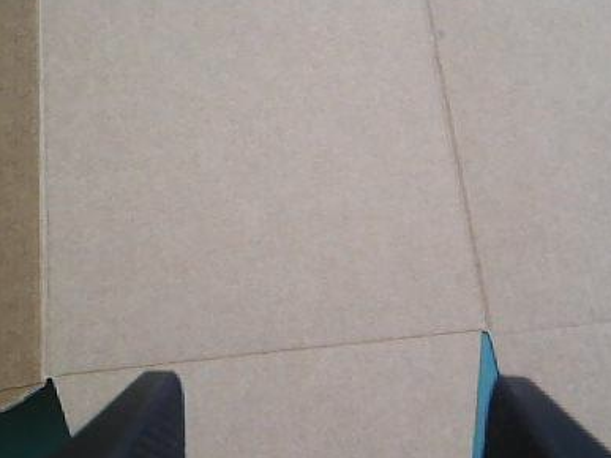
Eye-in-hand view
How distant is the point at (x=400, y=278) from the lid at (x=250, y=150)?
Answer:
3.6 inches
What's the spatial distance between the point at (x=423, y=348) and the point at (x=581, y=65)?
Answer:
6.2 inches
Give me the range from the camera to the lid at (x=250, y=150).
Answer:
14.4 inches
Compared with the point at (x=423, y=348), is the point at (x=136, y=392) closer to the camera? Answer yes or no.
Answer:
Yes
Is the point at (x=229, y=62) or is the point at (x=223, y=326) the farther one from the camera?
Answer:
The point at (x=229, y=62)
